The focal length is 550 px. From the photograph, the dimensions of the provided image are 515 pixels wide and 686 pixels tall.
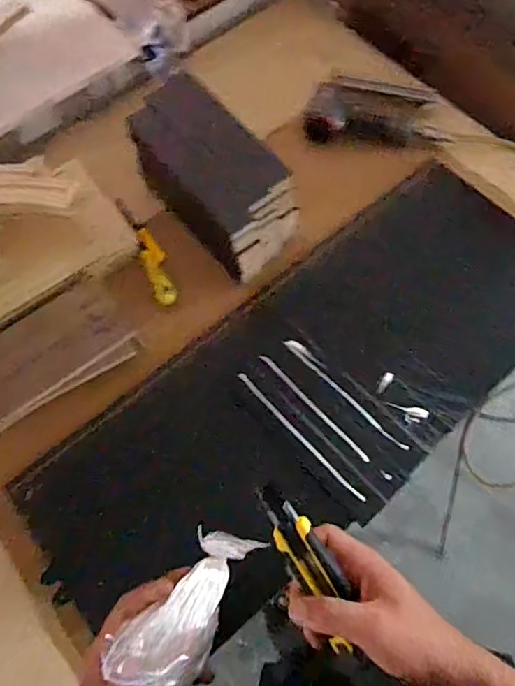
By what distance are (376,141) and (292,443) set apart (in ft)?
1.931

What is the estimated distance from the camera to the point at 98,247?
0.883 m

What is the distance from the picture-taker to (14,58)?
1044mm

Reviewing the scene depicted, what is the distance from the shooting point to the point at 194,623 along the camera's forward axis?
0.468m

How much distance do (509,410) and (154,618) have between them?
1350 mm

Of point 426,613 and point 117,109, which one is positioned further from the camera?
point 117,109

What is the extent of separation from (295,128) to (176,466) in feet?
2.155

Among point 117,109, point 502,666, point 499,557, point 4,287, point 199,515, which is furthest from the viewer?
point 499,557

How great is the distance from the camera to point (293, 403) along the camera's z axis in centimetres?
82.3

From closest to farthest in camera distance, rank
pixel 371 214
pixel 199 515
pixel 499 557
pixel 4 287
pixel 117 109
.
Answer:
pixel 199 515 → pixel 4 287 → pixel 371 214 → pixel 117 109 → pixel 499 557

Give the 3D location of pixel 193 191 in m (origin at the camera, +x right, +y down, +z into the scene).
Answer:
(-0.099, -0.238, 0.849)

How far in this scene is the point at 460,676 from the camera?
1.251ft

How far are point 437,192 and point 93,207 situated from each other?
594 millimetres

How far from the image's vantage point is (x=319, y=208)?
3.461 feet

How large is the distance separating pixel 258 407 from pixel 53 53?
822 mm

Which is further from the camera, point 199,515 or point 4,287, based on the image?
point 4,287

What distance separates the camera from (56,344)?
86.8 cm

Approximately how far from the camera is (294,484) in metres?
0.765

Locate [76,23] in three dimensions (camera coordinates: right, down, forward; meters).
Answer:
(-0.364, -0.644, 1.089)

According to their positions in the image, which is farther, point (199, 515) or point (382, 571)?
point (199, 515)

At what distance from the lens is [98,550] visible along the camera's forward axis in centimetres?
77.2

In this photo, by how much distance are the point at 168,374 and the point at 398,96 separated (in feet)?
2.226

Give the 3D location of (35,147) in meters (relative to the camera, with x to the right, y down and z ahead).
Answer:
(-0.444, -0.394, 1.091)
